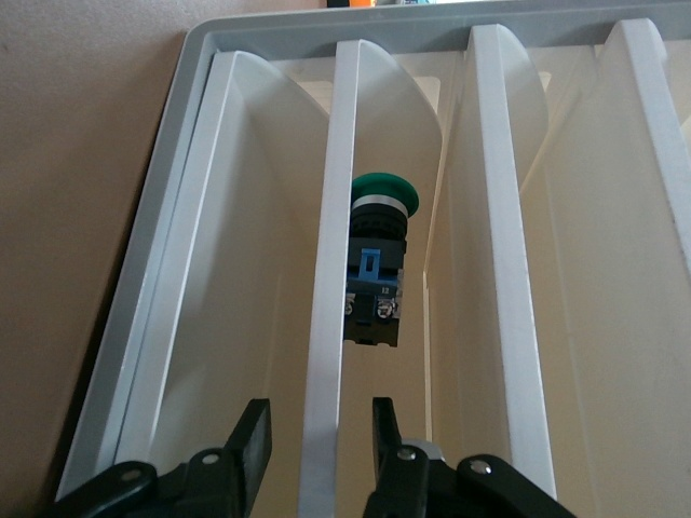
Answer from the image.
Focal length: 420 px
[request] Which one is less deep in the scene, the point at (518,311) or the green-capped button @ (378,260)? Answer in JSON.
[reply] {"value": "point at (518,311)"}
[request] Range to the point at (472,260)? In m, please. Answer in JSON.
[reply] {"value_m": 0.188}
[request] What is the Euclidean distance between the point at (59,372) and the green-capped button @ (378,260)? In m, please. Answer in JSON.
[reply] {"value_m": 0.123}
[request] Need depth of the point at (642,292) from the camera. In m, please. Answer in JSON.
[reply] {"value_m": 0.172}
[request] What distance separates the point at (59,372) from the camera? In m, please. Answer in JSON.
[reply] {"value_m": 0.143}
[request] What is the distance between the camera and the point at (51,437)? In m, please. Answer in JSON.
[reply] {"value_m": 0.140}
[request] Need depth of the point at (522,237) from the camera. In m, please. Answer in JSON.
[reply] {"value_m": 0.157}
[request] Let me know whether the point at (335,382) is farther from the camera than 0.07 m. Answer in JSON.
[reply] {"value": true}
